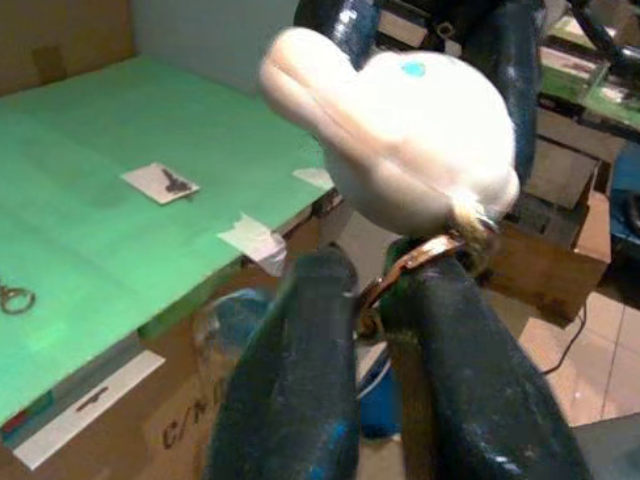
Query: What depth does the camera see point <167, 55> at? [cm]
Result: Approximately 84.2 cm.
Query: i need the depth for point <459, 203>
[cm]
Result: Approximately 8.2 cm.
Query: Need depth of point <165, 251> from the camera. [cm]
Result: I'd say 49.0 cm.
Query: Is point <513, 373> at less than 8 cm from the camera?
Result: yes
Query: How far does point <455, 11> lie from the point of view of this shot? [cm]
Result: About 14.9 cm.
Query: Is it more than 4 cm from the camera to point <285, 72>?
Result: yes
